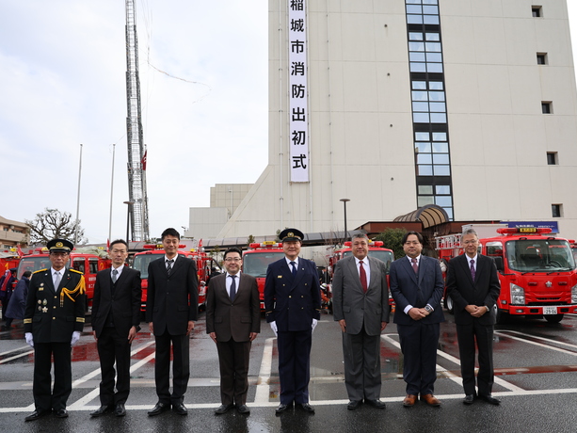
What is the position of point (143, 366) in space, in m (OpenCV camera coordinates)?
(-2.54, 2.63, 7.58)

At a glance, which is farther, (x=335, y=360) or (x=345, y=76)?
(x=345, y=76)

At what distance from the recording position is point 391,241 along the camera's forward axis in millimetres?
26636

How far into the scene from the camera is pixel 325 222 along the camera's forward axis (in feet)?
119

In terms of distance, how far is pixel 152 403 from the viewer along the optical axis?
5451 millimetres

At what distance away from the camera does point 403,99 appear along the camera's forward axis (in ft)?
124

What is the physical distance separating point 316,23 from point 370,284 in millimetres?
37340

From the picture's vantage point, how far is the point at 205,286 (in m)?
16.9

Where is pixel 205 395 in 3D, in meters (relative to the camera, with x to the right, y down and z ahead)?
(-1.10, 2.38, 5.74)

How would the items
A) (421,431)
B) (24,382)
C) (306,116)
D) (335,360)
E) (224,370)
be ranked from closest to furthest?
1. (421,431)
2. (224,370)
3. (24,382)
4. (335,360)
5. (306,116)

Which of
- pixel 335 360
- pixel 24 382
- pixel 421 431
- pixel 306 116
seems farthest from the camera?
pixel 306 116

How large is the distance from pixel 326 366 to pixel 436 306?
2785 millimetres

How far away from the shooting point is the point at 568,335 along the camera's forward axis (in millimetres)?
9956

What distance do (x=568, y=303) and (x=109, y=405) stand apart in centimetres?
1077

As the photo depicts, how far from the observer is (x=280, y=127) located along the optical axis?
3685 cm

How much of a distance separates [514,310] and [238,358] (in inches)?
333

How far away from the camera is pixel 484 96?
3846cm

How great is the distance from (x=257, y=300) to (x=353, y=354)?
1356 millimetres

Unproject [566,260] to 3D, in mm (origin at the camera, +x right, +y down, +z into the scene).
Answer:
(7216, 1137, 11170)

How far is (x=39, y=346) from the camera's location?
203 inches

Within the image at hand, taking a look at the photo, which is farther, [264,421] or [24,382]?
[24,382]

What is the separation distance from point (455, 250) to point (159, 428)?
1249 cm

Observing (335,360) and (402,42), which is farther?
(402,42)
